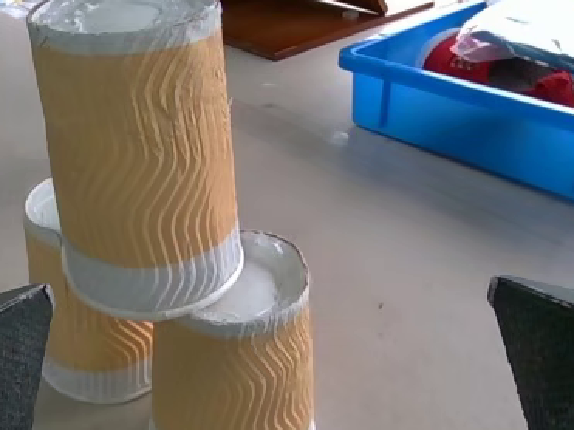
What's the difference between how far the spot at <492, 223> is and how far the spot at <265, 290> is from the camera? Answer in a sentence.
Answer:
From the viewpoint, the spot at <492, 223> is farther than the spot at <265, 290> by approximately 198 mm.
What's the difference between how far the spot at <401, 305> is and how far the spot at <155, 152> is from the camera? Answer in a sentence.
Answer:
From the viewpoint, the spot at <401, 305> is farther than the spot at <155, 152> by approximately 165 mm.
Camera distance of the spot at <506, 30>? Answer in a sentence.
Answer:
The estimated depth of the spot at <506, 30> from the camera is 482 mm.
